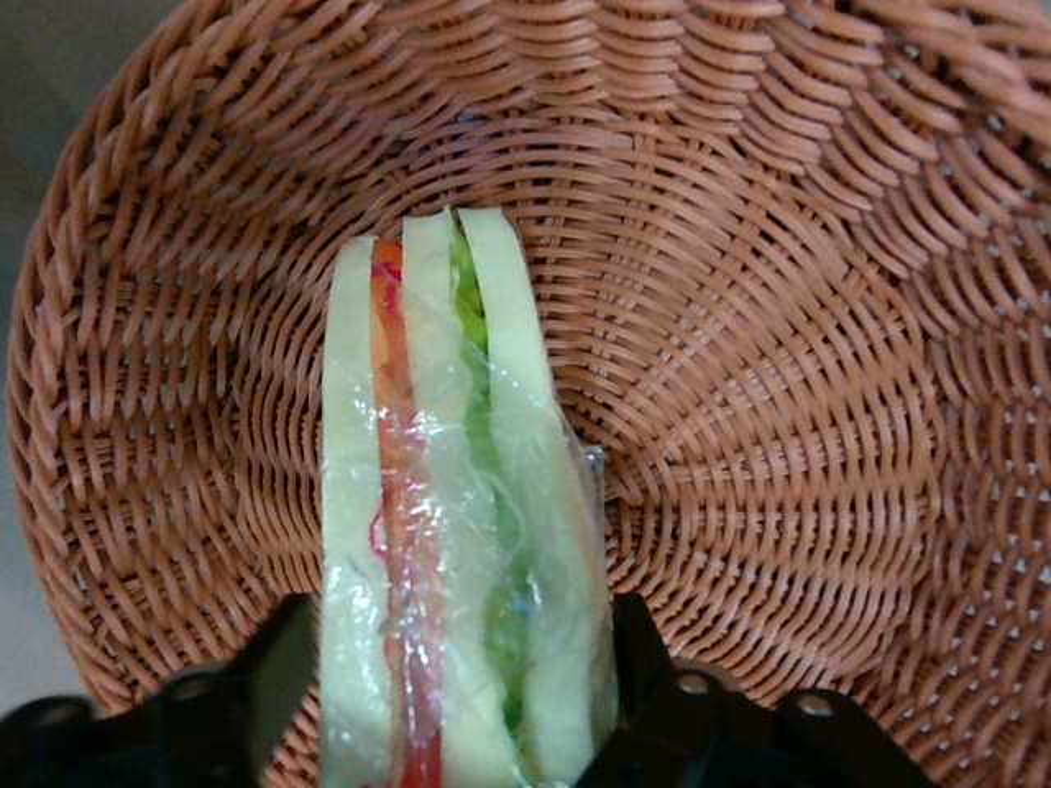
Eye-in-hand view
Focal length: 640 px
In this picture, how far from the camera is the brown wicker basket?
Roughly 16.5 centimetres.
